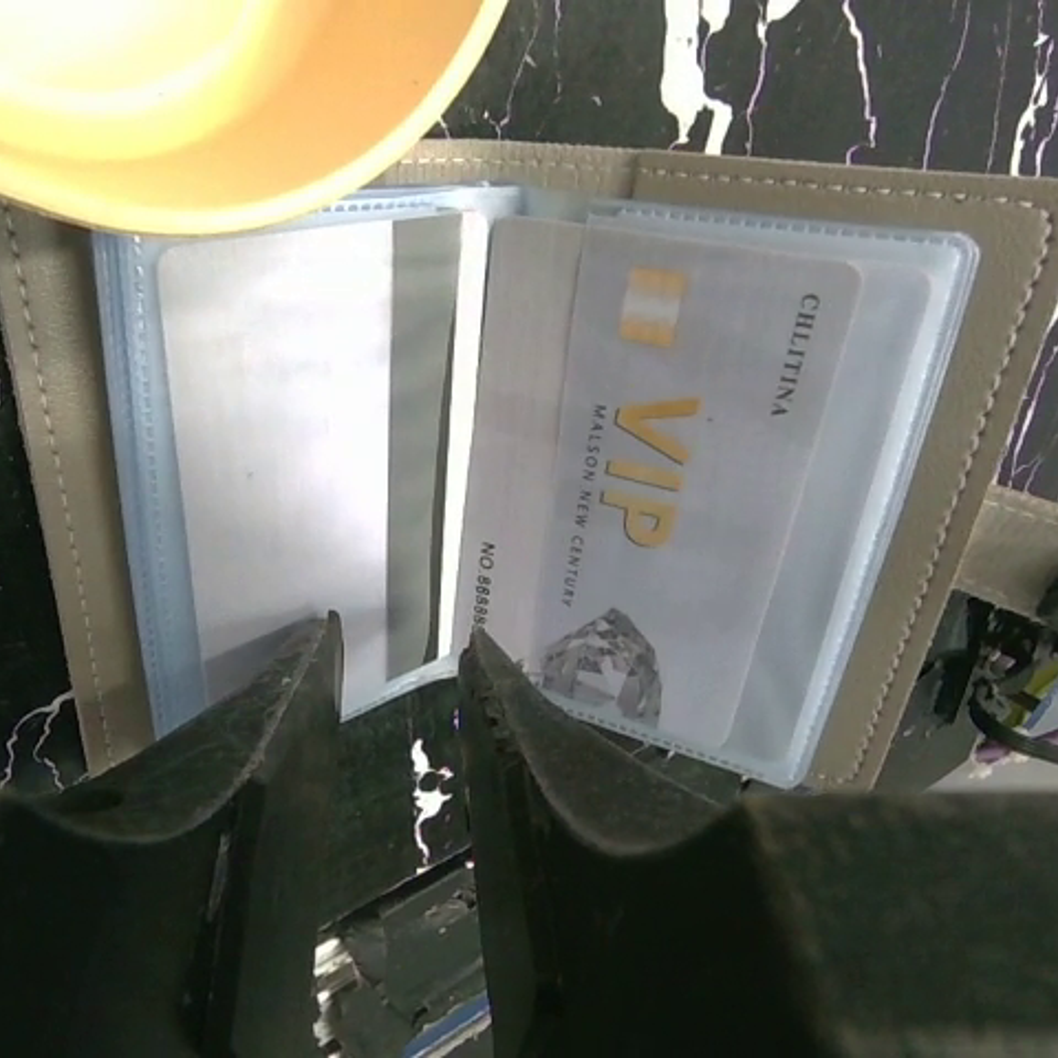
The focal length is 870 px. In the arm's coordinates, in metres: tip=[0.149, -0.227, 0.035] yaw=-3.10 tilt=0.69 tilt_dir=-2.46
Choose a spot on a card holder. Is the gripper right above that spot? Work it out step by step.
Card holder: at (1023, 225)
Where the gripper would land: (370, 622)
Offset right in the image ~ 0.063 m
Offset up in the image ~ 0.070 m
Image right, in the arm's axes = (cos(yaw), sin(yaw)) = (cos(-3.10), sin(-3.10)) = (-0.999, -0.042)
Image up, in the arm's axes = (-sin(yaw), cos(yaw)) = (0.042, -0.999)
Move = offset right * image right + offset up * image up = 0.063 * (-0.999, -0.042) + 0.070 * (0.042, -0.999) = (-0.060, -0.073) m
New position = tip + move = (0.149, -0.227) + (-0.060, -0.073) = (0.089, -0.300) m
Distance to move = sqrt((-0.060)**2 + (-0.073)**2) = 0.094 m
Lined up (within 0.02 m)? 0.094 >= 0.02, so no
